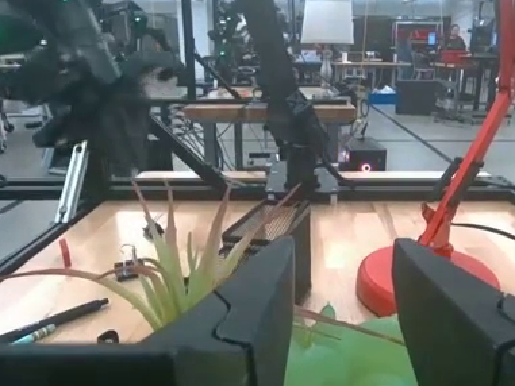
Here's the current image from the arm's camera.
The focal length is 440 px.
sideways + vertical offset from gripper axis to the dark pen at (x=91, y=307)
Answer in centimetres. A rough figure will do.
The in-plane displacement from the gripper axis to the dark pen at (x=91, y=307) amounts to 22 centimetres to the left and 20 centimetres down.

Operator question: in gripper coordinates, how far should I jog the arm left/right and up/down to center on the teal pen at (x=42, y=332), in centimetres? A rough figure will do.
The alignment correction needed for the teal pen at (x=42, y=332) in the gripper's own frame is 25 centimetres to the left and 21 centimetres down.

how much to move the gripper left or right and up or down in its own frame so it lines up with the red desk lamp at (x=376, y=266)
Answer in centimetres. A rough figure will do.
You'd move 7 centimetres to the right and 18 centimetres down.

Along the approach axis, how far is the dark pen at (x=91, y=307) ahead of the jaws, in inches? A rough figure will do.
11 inches.

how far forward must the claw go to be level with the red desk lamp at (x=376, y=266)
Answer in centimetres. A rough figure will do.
33 centimetres ahead.

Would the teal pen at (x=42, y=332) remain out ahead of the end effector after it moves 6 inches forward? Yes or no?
Yes

